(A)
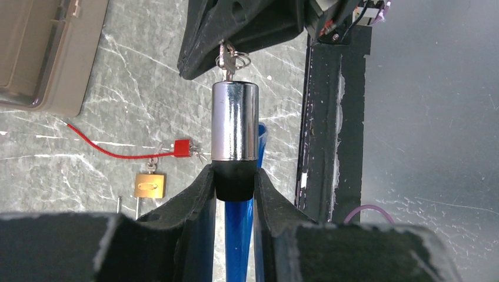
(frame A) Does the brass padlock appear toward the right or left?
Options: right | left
left
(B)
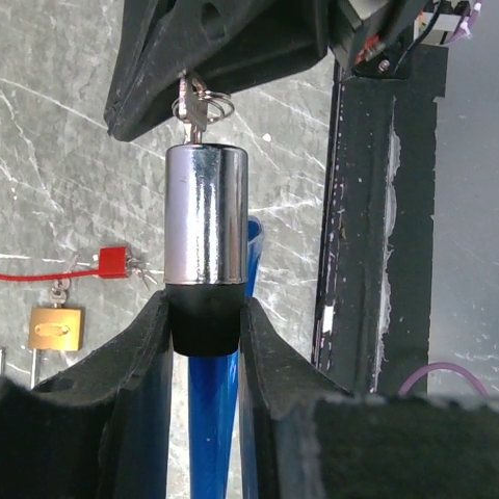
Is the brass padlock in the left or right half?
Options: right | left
left
